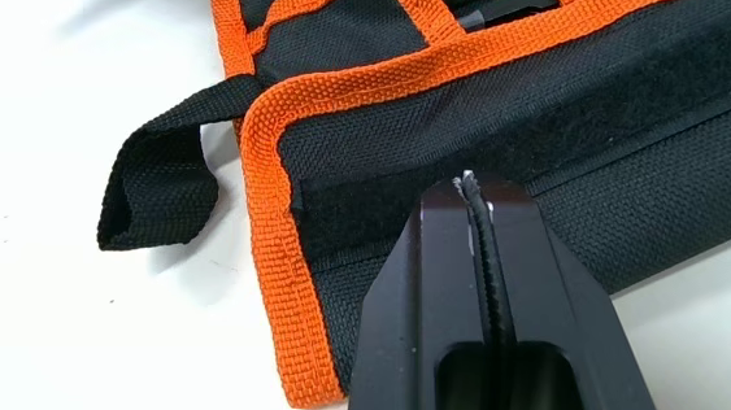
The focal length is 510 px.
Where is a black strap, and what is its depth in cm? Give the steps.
Location: (156, 180)
Edges: (126, 141), (213, 178)
Size in the image = sqrt((213 - 126)^2 + (178 - 141)^2) = 95 px
True size: about 2.2 cm
Distance from the camera = focal length * true size / size in the image = 510 * 2.2 / 95 = 11.8 cm
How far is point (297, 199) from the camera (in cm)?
10.9
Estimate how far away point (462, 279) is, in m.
0.065
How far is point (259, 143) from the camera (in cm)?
11.5
